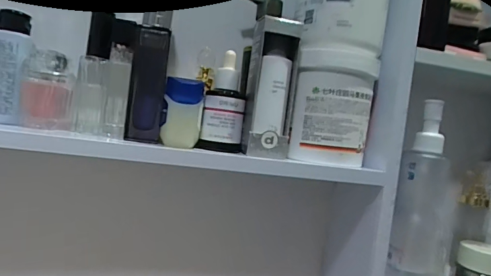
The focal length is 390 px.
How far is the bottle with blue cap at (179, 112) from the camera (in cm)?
35.0
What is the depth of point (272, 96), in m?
0.350
